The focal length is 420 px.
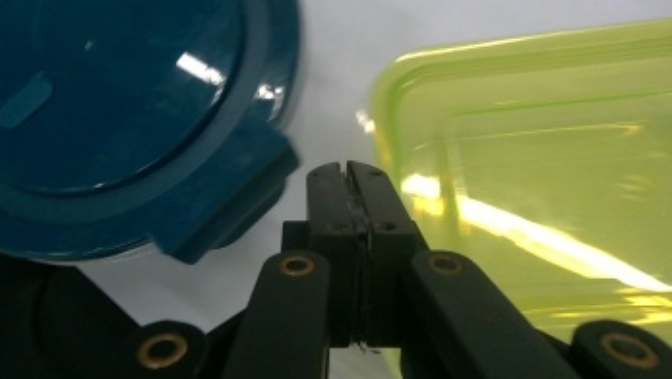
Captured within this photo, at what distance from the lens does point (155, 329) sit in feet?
0.188

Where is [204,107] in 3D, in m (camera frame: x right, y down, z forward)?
(-0.042, -0.026, 0.132)

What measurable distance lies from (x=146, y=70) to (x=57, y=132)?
3.7 centimetres

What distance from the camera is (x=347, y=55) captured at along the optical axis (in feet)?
0.692

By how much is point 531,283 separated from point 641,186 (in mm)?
61

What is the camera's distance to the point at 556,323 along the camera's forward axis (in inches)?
6.71

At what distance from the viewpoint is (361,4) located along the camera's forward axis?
218 millimetres

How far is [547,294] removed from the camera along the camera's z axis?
17.3 centimetres

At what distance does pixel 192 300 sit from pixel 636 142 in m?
0.202

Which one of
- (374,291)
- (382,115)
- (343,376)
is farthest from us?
(382,115)

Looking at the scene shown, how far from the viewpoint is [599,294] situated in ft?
0.562

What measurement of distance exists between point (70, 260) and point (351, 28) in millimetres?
165

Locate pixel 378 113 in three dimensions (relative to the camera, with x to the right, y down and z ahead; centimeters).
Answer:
(2.0, -3.6, 19.9)

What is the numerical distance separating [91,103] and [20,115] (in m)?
0.027

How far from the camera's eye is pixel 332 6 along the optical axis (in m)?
0.220

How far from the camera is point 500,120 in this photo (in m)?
0.194

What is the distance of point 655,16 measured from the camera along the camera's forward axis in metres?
0.200

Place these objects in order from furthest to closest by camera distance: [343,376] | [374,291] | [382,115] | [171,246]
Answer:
[382,115]
[343,376]
[171,246]
[374,291]

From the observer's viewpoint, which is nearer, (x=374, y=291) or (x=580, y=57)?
(x=374, y=291)

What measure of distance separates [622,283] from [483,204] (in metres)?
0.058

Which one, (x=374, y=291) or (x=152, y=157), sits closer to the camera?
(x=374, y=291)

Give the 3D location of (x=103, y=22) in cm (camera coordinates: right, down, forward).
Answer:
(-8.5, -6.1, 14.5)

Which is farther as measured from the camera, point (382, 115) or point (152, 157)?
point (382, 115)
